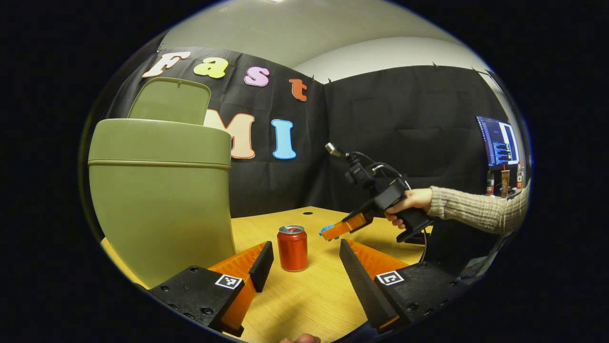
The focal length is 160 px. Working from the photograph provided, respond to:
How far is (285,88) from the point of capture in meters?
0.918

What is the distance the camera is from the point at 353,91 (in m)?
0.982

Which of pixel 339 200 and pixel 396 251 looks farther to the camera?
pixel 339 200

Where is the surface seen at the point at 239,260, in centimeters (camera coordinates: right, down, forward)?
(-5.2, 7.8, 9.8)

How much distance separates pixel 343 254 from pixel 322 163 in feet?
3.298

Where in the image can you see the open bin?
(162, 190)

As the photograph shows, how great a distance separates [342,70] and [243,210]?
1631 millimetres

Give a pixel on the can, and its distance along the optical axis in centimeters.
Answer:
[292,247], 24.9 centimeters

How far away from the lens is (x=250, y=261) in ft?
0.333

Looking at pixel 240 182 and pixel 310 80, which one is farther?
pixel 310 80

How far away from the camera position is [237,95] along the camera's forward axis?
712 millimetres

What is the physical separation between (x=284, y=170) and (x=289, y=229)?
66.5 cm

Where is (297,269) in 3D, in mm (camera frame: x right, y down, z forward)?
(-11, 217, 255)

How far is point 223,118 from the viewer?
67.0 centimetres

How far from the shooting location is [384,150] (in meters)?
0.896

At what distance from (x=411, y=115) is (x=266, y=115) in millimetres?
943

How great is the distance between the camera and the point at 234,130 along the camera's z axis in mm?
713

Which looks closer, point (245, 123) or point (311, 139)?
point (245, 123)

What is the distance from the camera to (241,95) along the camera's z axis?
28.68 inches
